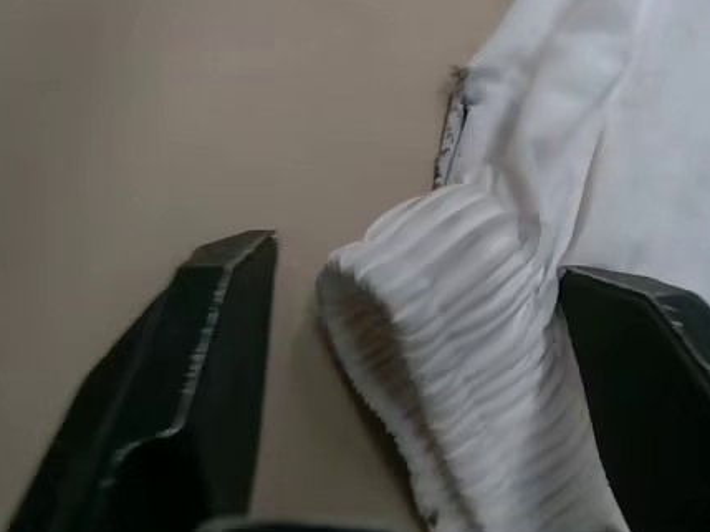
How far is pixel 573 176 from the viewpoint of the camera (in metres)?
0.104

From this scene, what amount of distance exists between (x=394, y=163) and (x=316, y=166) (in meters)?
0.013

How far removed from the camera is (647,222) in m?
0.107

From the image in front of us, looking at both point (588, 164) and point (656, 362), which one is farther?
point (588, 164)

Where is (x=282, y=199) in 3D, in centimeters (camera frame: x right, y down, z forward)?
(-1.2, -1.1, 10.5)

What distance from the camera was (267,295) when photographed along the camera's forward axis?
0.094 meters

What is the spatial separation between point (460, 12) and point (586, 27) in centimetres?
2.3

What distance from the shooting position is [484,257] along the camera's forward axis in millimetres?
90

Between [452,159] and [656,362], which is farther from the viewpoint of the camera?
[452,159]

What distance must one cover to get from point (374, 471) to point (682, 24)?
0.096m

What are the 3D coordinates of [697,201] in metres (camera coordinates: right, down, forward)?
(0.058, -0.011, 0.109)

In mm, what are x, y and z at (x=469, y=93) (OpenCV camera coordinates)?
(19, -29, 108)

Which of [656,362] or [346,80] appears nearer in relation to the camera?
[656,362]

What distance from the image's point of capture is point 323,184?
0.106 m

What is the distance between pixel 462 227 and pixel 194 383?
0.044 m

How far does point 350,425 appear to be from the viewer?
102 mm

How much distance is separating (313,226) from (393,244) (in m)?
0.019

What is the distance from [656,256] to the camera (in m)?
0.106

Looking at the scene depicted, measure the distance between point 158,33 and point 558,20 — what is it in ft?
0.225

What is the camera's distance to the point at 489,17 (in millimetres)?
119

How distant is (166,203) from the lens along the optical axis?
0.103m
